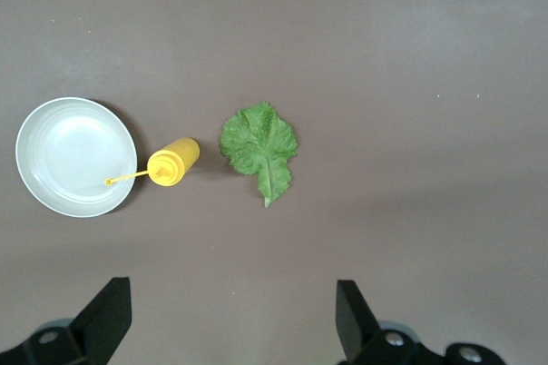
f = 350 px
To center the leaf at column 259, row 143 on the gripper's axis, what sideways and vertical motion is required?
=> right by 1.3 cm and up by 4.1 cm
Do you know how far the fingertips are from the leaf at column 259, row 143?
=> 41.3 cm
